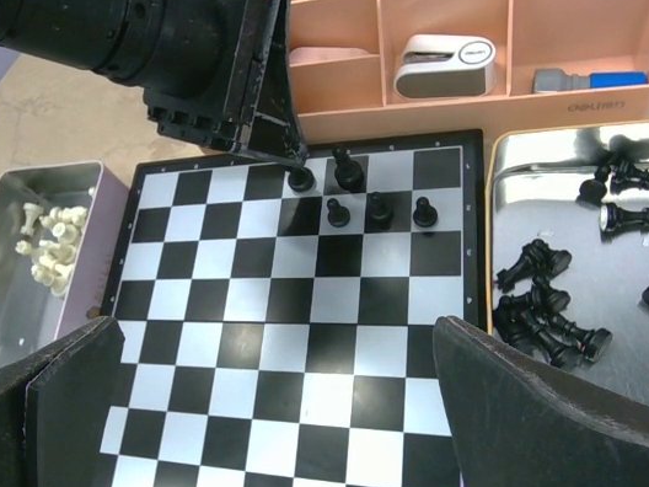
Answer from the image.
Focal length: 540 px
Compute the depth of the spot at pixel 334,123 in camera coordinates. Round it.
It's roughly 39 centimeters from the lens.
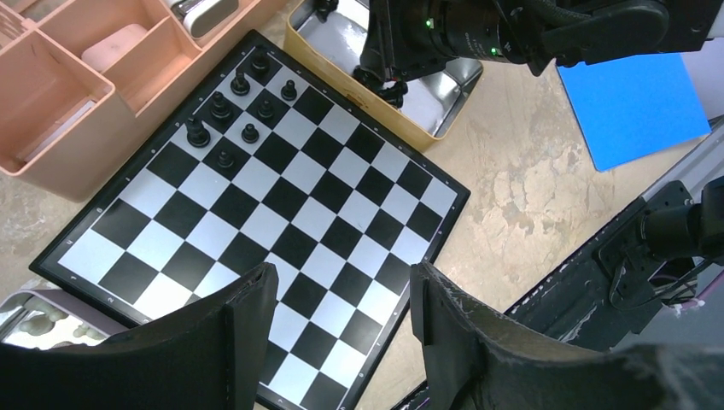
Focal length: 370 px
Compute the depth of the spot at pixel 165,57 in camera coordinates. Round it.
It's roughly 32 centimeters from the lens.
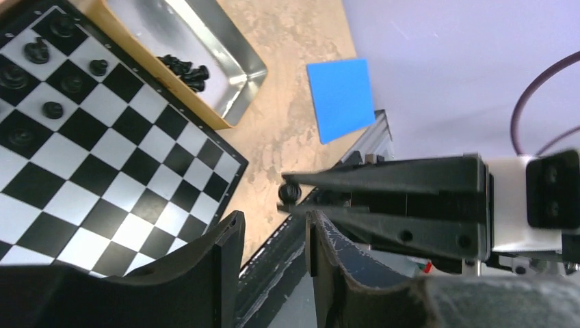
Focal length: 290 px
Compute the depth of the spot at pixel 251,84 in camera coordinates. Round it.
It's roughly 44 centimeters from the lens.
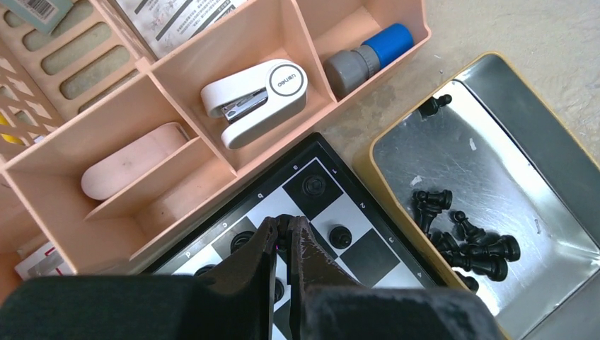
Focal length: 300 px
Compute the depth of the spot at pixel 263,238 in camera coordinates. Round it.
It's roughly 11 centimeters from the lens.
